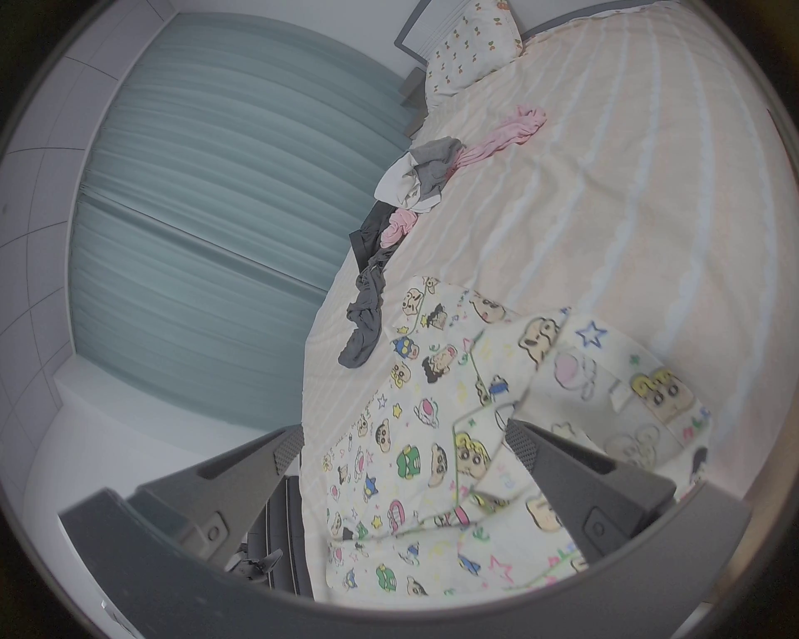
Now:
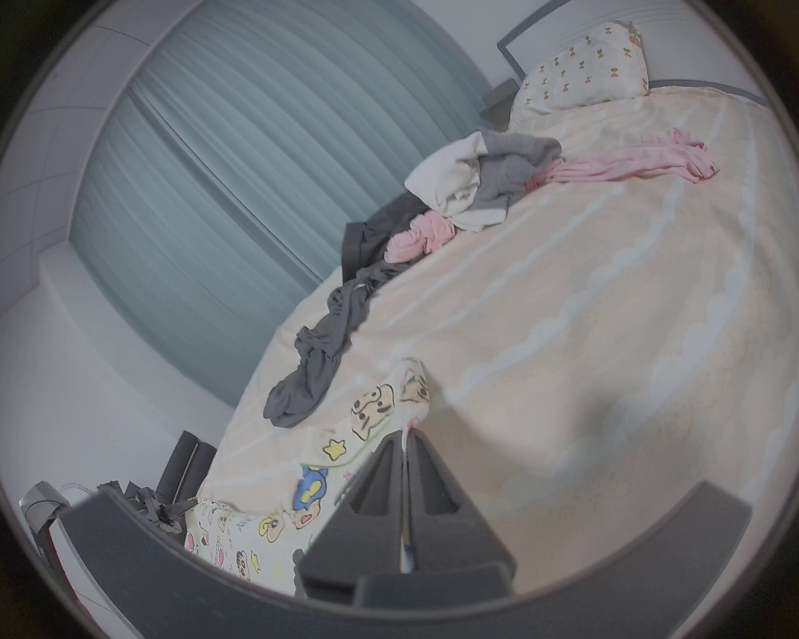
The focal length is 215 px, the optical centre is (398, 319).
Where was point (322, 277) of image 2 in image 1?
[325, 287]
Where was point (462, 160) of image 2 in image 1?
[405, 174]
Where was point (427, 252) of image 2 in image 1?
[405, 233]
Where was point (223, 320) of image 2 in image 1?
[252, 359]
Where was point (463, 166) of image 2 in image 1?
[407, 177]
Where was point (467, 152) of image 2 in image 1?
[406, 168]
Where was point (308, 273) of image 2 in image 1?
[312, 289]
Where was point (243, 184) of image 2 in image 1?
[229, 237]
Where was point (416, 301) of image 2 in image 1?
[410, 259]
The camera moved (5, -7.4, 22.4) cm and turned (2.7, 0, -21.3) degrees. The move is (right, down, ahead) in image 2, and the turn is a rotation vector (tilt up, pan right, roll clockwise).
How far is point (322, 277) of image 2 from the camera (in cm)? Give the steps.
In image 1: (325, 287)
Lens distortion: small
With the camera's turn undone = (325, 287) rotated by (-2.7, 0, 21.3) degrees = (340, 273)
Disparity in x = 340 − 322 = 18 px
Pixels from centre = 340 − 398 = -58 px
Depth = (focal length × move right − pixels from centre × move ahead) ÷ disparity = (215 × 5 − (-58) × 22.4) ÷ 18 = (1075 − (-1299.2)) ÷ 18 = 2374.2 ÷ 18 = 131.9 cm
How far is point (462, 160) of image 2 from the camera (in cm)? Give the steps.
In image 1: (405, 174)
Lens distortion: too large to triangulate
Estimated depth ≈ 28.2 cm
